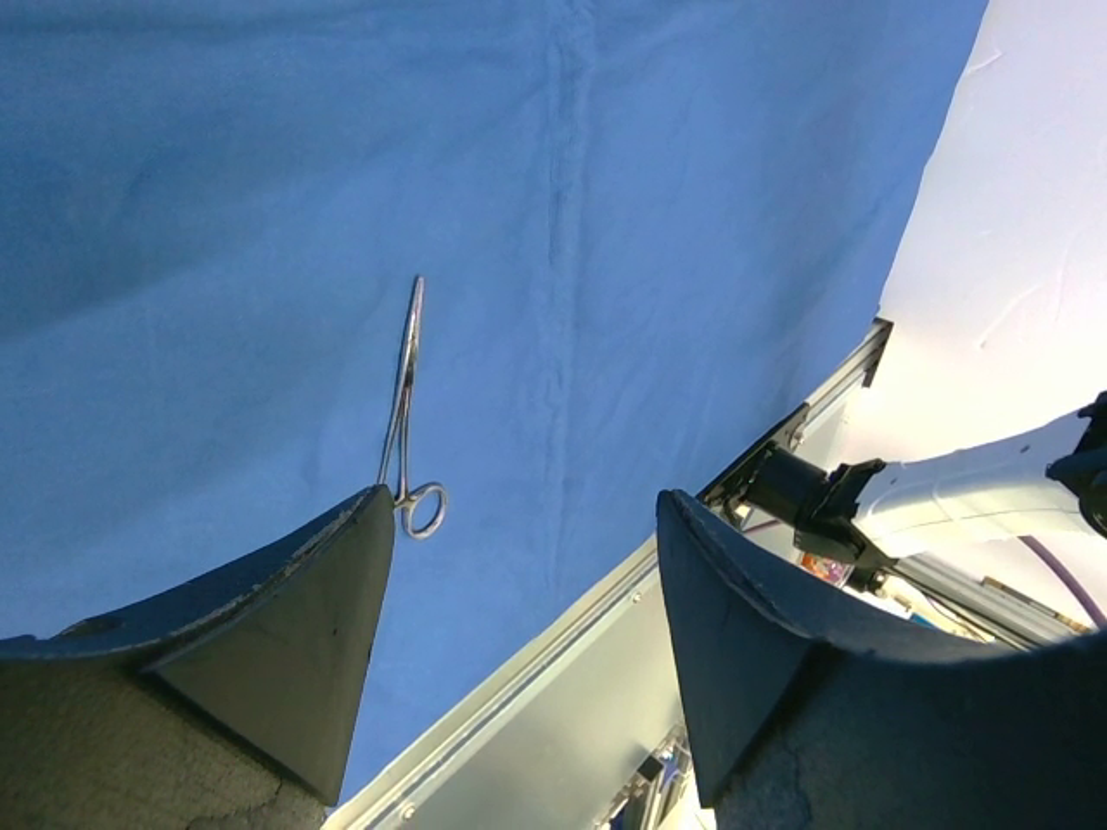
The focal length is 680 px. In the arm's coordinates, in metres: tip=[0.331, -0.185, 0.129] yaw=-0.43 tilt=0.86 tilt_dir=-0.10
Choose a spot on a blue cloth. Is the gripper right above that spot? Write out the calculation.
Blue cloth: at (647, 199)
Where the gripper would land: (273, 332)
Error right in the image ≈ 0.193 m
Error up in the image ≈ -0.006 m (measured parallel to the ground, though from here the point appears above the landing spot)
Image right, in the arm's axes = (cos(yaw), sin(yaw)) = (cos(-0.43), sin(-0.43)) = (0.909, -0.417)
Image up, in the arm's axes = (-sin(yaw), cos(yaw)) = (0.417, 0.909)
Move = error right × image right + error up × image up = 0.193 × (0.909, -0.417) + (-0.006) × (0.417, 0.909) = (0.173, -0.086) m
Goal = tip + move = (0.331, -0.185) + (0.173, -0.086) = (0.504, -0.271) m
Distance to move = √(0.173² + (-0.086)²) = 0.193 m
Lined up (within 0.02 m)? 0.193 ≥ 0.02, so no
